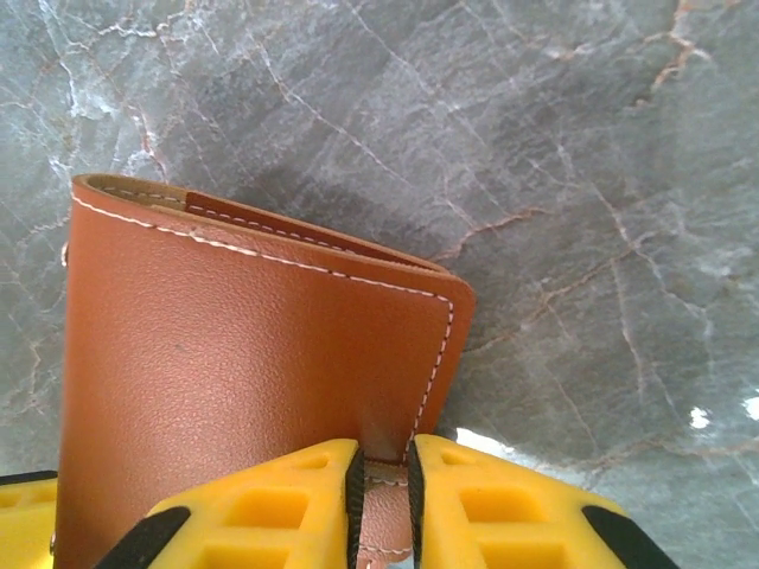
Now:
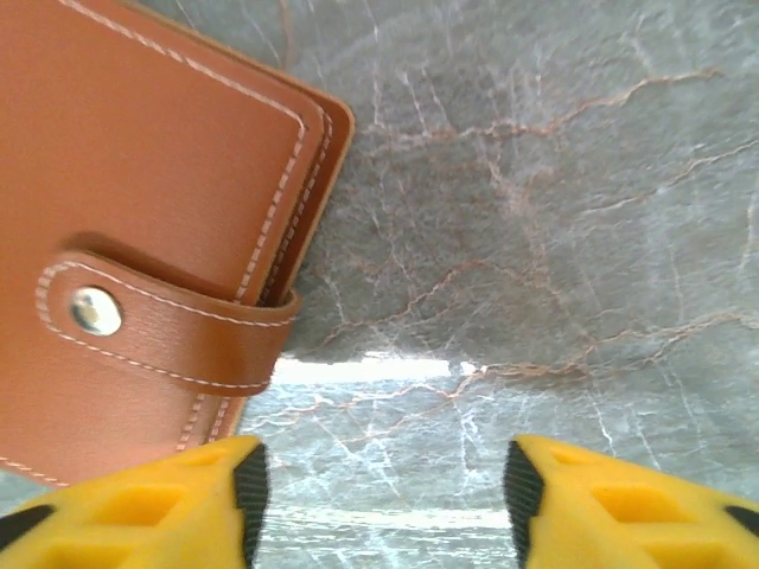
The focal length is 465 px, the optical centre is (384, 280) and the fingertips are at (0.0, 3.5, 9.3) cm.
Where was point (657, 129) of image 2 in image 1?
[498, 272]
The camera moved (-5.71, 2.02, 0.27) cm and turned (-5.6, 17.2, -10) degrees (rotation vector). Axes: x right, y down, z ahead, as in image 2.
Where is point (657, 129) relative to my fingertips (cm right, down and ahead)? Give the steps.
Match in image 1: (498, 272)
Lens distortion: small
With the camera's turn undone = (498, 272) rotated by (5.6, -17.2, 10) degrees = (361, 235)
Parallax in x = 361 - 657 = -296 px
Pixels from centre = 361 - 384 = -23 px
Depth = (focal length * move right - pixels from centre * move ahead) / parallax = (465 * (-5.71) - (-23) * 0.27) / (-296) = (-2655.15 - (-6.21)) / (-296) = -2648.94 / (-296) = 8.9 cm
Right of the camera = (x - centre x) * depth / focal length = (657 - 384) * 8.9 / 465 = 5.2 cm
Down from the camera = (y - centre y) * depth / focal length = (129 - 280) * 8.9 / 465 = -2.9 cm
Offset = (right, down, depth) - fingertips = (5.2, -2.9, 8.9) - (0.0, 3.5, 9.3) = (5.2, -6.4, -0.4) cm
Is that point where the fingertips would close? no
